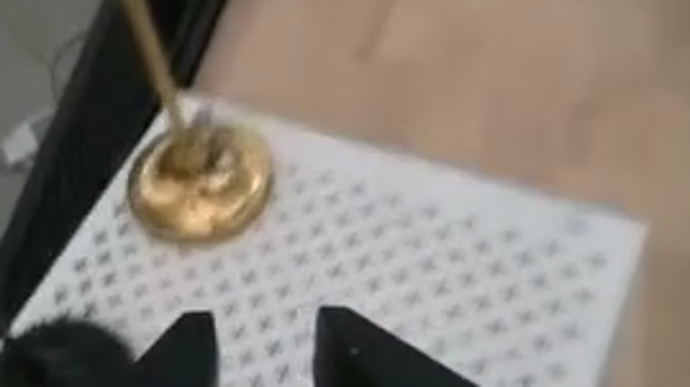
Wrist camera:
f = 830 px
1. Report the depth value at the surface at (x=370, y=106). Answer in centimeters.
The surface at (x=370, y=106) appears at a camera distance of 56.7 cm.
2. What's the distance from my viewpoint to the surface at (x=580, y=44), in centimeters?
The distance from the camera to the surface at (x=580, y=44) is 58.3 cm.
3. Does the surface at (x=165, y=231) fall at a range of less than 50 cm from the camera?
Yep.
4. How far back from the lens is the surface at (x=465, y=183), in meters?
Measured from the camera, the surface at (x=465, y=183) is 0.358 m away.
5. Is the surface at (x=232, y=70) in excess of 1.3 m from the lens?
Nope.
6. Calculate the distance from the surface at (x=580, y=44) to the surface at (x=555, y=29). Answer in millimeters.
The surface at (x=580, y=44) and the surface at (x=555, y=29) sit about 21 mm from each other.
